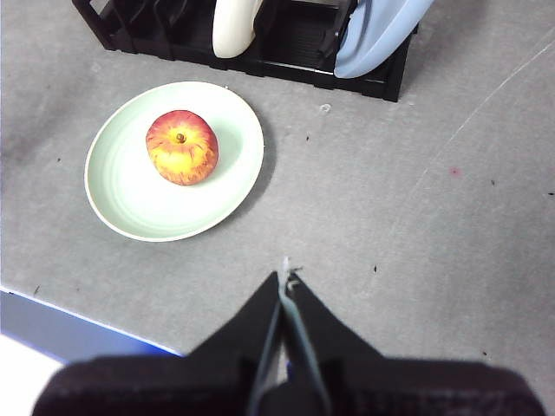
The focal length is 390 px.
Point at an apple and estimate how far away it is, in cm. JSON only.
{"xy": [182, 143], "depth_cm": 38.4}
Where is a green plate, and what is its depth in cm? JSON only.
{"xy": [141, 205], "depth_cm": 43.2}
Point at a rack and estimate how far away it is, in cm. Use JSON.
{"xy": [296, 43], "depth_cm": 49.5}
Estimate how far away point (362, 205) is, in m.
0.402
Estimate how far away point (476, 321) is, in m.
0.344
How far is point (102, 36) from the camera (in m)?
0.519
